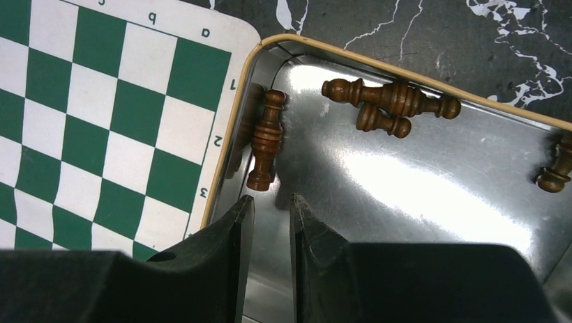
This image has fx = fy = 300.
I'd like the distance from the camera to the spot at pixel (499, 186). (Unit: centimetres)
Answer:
16.1cm
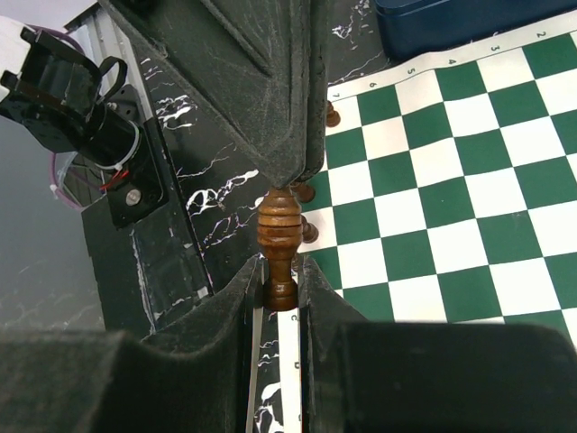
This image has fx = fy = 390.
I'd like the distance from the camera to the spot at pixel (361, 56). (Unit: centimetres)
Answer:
39.4cm
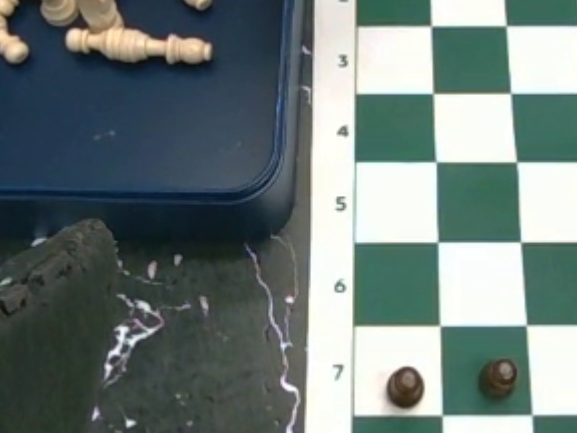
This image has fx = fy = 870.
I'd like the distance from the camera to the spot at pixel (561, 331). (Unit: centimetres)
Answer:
36.5cm
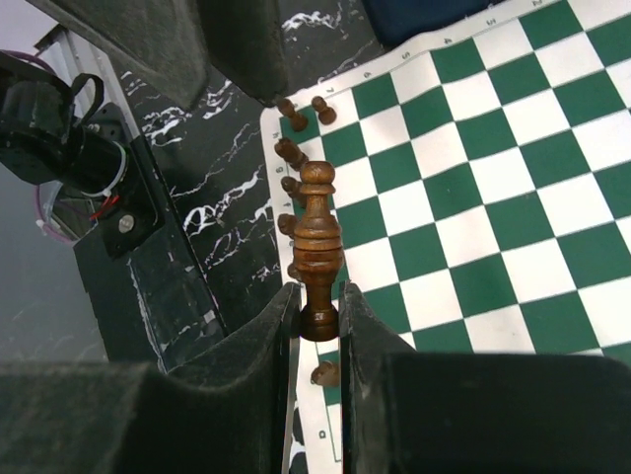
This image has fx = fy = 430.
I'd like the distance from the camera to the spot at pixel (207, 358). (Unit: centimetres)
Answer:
8.3cm
